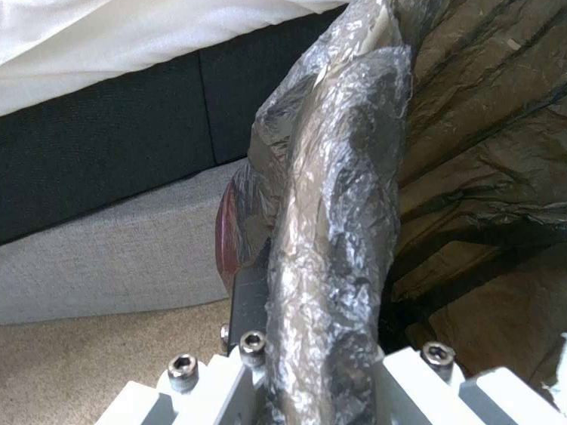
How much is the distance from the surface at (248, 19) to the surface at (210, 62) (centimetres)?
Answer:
roughly 6.2 cm
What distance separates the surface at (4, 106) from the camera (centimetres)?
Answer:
roughly 32.2 cm
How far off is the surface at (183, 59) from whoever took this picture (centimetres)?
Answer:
roughly 38.3 cm
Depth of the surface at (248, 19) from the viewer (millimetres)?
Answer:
roughly 366 mm
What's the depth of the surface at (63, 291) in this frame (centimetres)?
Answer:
roughly 50.0 cm
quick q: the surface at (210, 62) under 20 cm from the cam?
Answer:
no
